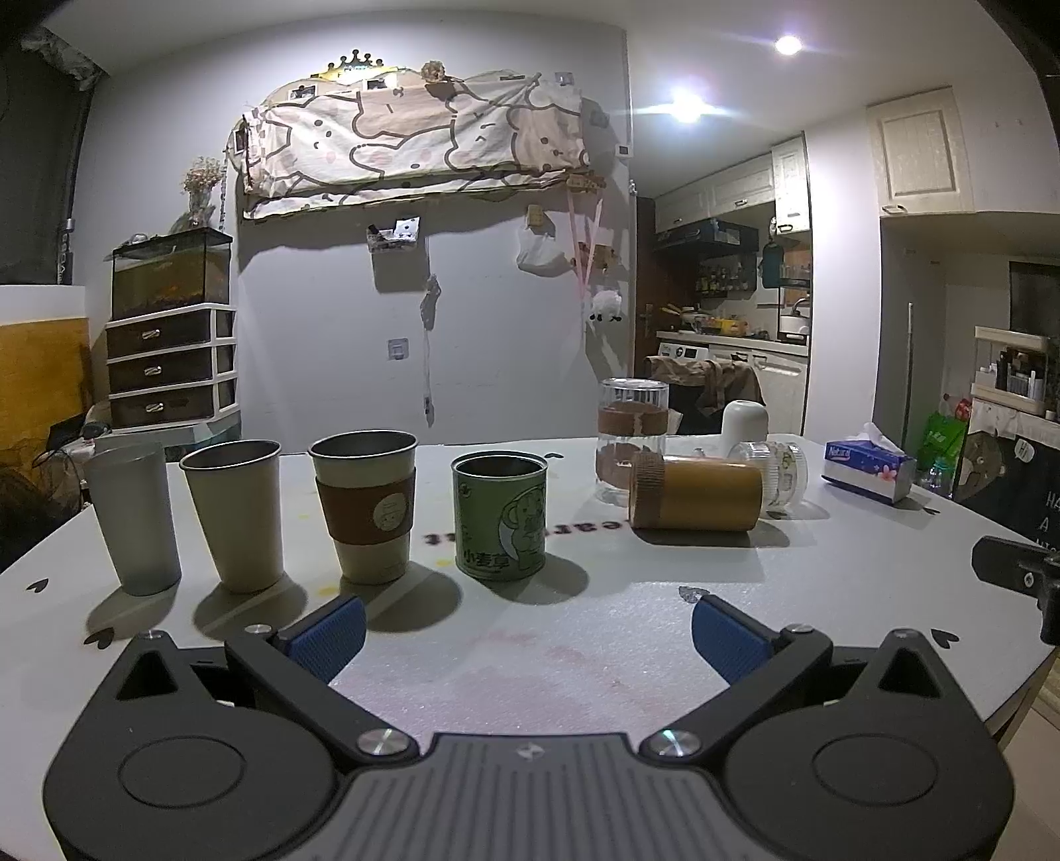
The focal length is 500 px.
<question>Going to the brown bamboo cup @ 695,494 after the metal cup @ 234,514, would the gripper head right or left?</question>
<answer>Right.</answer>
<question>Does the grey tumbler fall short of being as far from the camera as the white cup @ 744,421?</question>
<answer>Yes.</answer>
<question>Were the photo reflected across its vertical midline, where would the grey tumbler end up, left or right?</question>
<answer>Right.</answer>
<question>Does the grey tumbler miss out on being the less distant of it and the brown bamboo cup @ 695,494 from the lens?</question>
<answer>No.</answer>
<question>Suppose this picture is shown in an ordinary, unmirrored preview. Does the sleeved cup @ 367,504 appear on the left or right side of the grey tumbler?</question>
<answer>Right.</answer>
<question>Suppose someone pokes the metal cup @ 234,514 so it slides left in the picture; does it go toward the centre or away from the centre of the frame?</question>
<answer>Away from the centre.</answer>
